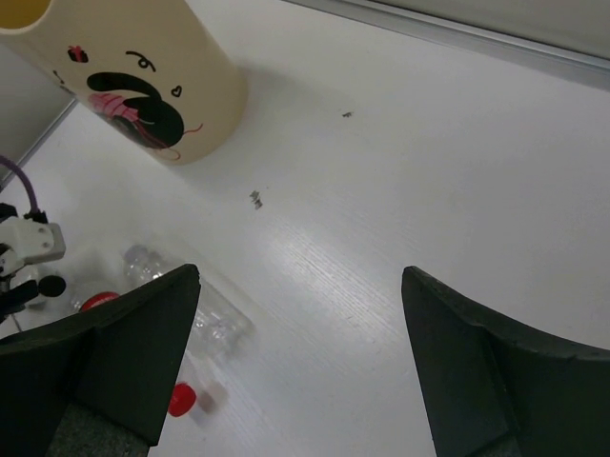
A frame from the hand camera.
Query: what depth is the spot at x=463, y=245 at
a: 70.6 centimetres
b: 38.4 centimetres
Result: b
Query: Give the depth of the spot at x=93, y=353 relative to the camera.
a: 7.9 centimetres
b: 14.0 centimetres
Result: a
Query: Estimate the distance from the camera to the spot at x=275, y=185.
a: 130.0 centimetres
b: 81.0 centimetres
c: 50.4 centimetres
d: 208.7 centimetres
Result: c
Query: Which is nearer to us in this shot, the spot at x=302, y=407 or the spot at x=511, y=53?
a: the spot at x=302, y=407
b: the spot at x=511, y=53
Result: a
